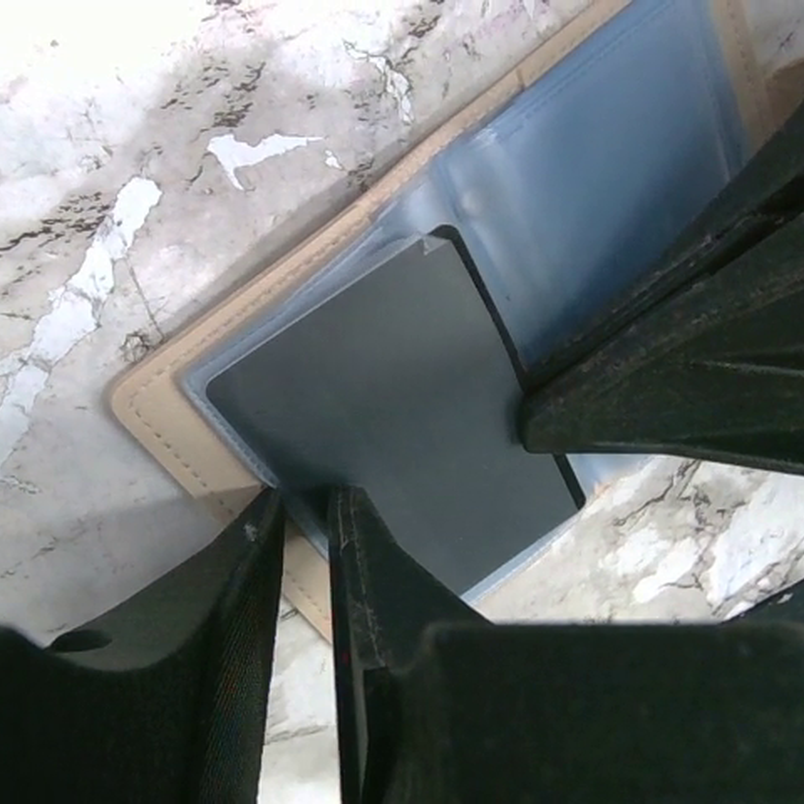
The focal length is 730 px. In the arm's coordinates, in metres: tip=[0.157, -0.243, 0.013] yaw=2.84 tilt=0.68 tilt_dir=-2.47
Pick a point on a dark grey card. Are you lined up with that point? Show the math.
Dark grey card: at (367, 402)
Going straight down, the gripper lands at: (304, 499)
Error right in the picture: about 0.013 m
Error up in the picture: about 0.020 m
Picture right, in the arm's axes = (cos(yaw), sin(yaw)) = (cos(2.84), sin(2.84)) = (-0.955, 0.297)
Picture up, in the arm's axes = (-sin(yaw), cos(yaw)) = (-0.297, -0.955)
Move = error right * picture right + error up * picture up = 0.013 * (-0.955, 0.297) + 0.020 * (-0.297, -0.955) = (-0.018, -0.015) m
New position = tip + move = (0.157, -0.243) + (-0.018, -0.015) = (0.139, -0.258) m
Distance to move = sqrt((-0.018)^2 + (-0.015)^2) = 0.023 m
Lined up (within 0.02 m)? 0.023 >= 0.02, so no
